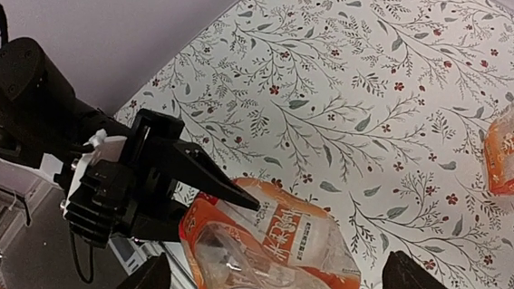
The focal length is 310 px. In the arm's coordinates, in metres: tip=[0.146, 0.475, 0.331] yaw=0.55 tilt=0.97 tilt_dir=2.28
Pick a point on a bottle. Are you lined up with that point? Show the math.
Bottle: pixel (274, 267)
Going straight down, the gripper lands at: (301, 271)
Gap right in the picture ≈ -0.013 m
Gap up in the picture ≈ 0.002 m
Picture right, in the arm's axes = (cos(yaw), sin(yaw)) = (cos(0.55), sin(0.55)) = (0.853, 0.523)
Picture up, in the arm's axes = (-sin(yaw), cos(yaw)) = (-0.523, 0.853)
Move = gap right × picture right + gap up × picture up = -0.013 × (0.853, 0.523) + 0.002 × (-0.523, 0.853) = (-0.012, -0.005) m
Target = tip + move = (0.146, 0.475) + (-0.012, -0.005) = (0.134, 0.470) m
Length of the move = √((-0.012)² + (-0.005)²) = 0.013 m
Lined up (within 0.02 m)? 0.013 < 0.02, so yes
